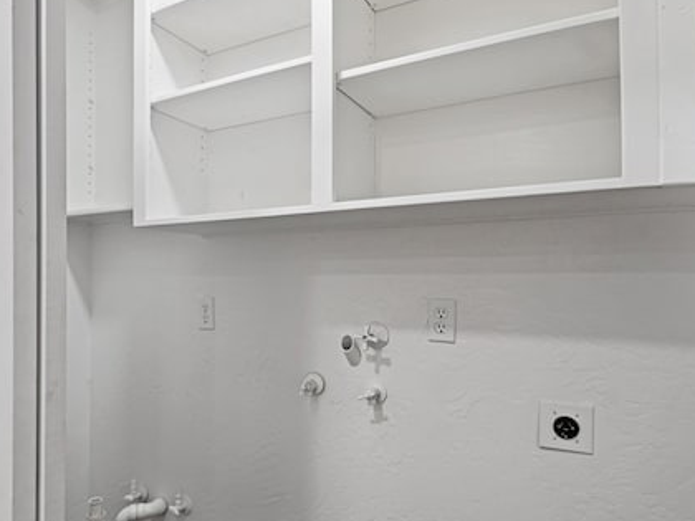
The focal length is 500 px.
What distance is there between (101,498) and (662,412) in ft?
6.13

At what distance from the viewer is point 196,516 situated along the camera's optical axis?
1816 millimetres

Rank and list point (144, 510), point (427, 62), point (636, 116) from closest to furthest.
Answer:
point (636, 116), point (427, 62), point (144, 510)

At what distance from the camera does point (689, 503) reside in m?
1.23

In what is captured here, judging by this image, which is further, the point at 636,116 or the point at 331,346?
the point at 331,346

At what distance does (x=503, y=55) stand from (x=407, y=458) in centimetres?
111

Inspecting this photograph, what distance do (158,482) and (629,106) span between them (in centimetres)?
194

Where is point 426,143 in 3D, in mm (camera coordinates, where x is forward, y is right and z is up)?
(1509, 221, 340)

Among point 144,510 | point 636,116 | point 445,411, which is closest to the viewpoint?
point 636,116

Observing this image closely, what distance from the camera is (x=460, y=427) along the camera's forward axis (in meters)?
1.45

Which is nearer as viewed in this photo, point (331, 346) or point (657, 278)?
point (657, 278)

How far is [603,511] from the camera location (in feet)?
4.24

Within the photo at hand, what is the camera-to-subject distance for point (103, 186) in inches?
81.6

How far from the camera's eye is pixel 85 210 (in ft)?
6.10

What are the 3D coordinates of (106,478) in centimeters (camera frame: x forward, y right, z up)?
(201, -102, -93)

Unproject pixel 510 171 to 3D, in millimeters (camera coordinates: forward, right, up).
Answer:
(1412, 428, 237)

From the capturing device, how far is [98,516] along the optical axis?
1637mm

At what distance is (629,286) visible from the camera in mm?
1297

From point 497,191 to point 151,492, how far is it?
1.72 meters

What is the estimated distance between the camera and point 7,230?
0.70 metres

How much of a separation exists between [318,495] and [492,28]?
1.49 m

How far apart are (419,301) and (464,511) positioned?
1.96 ft
